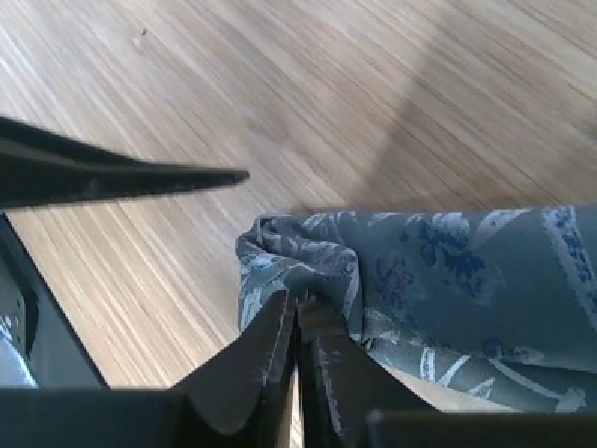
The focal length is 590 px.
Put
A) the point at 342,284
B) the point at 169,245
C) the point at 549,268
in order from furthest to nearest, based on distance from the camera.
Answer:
the point at 169,245 → the point at 342,284 → the point at 549,268

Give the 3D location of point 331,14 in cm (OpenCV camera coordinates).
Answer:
(0.8, -5.0, 14.1)

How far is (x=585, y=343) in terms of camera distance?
98 millimetres

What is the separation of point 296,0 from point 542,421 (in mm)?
134

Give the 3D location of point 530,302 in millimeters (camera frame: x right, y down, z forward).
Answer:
(42, 14, 105)

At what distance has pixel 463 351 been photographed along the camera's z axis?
0.390 feet

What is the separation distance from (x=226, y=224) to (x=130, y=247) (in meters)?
0.082

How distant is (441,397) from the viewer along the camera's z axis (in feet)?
0.469

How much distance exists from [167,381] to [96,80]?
0.135 metres

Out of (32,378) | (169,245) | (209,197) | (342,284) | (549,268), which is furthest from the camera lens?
(32,378)

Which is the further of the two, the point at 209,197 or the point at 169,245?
the point at 169,245

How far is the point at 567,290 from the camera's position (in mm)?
99

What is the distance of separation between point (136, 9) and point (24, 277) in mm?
246

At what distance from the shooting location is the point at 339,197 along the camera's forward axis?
155mm

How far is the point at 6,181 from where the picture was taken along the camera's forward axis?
4.64 inches

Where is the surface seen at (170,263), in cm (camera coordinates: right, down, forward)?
(-5.1, 1.6, 23.6)

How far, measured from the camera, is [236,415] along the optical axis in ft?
0.232

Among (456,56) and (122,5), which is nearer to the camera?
(456,56)

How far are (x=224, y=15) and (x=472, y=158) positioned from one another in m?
0.089

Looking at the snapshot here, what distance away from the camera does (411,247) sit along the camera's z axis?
0.412ft

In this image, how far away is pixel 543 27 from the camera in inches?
4.12

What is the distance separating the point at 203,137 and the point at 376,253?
8.5 centimetres

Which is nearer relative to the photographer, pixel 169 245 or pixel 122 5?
pixel 122 5
